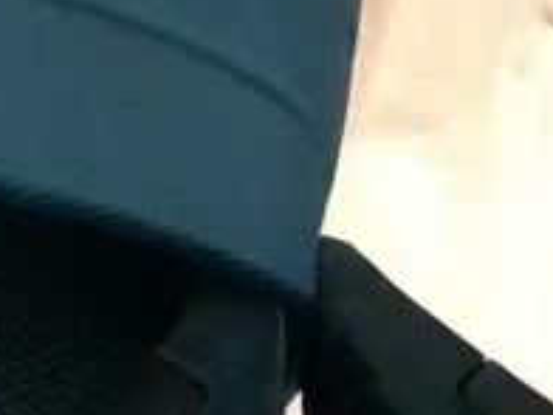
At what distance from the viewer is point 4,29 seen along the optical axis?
9.0cm

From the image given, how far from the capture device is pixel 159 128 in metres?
0.093

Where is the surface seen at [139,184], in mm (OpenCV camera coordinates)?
(-14, -2, 89)

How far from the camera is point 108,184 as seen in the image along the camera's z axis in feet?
0.287

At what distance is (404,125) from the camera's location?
34.9 centimetres

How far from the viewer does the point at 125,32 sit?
0.314 ft

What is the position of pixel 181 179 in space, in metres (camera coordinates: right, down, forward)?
(-0.010, -0.003, 0.092)

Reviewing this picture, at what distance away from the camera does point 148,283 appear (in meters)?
0.094

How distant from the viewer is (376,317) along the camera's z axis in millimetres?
85

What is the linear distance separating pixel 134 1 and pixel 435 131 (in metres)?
0.263

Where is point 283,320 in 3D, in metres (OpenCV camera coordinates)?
(0.000, 0.010, 0.087)

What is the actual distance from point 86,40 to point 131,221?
20 millimetres

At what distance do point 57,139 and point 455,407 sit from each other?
4.4 cm

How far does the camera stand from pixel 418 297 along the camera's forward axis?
328 millimetres

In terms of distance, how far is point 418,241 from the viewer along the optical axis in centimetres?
33.5

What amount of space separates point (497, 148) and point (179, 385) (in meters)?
0.298
